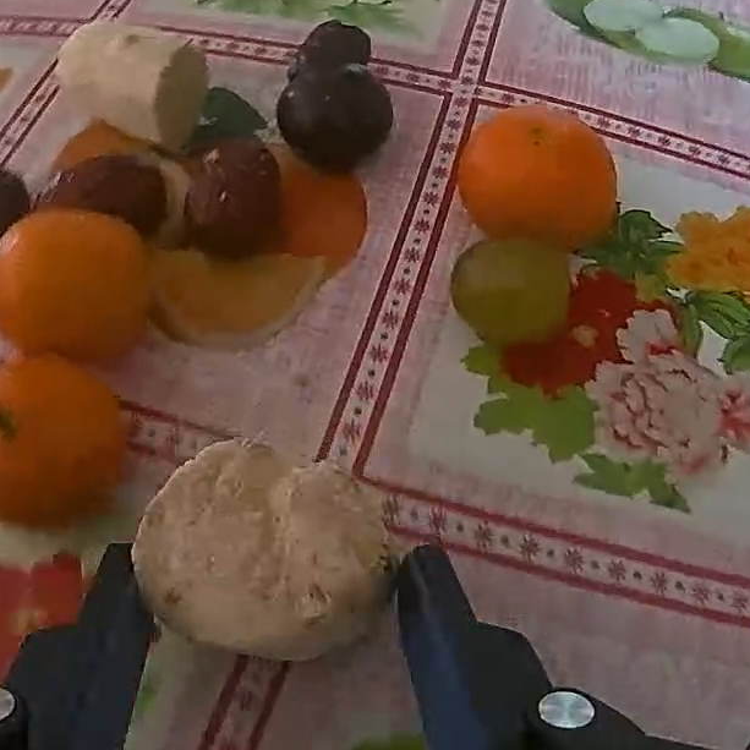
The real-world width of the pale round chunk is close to 0.039 m.
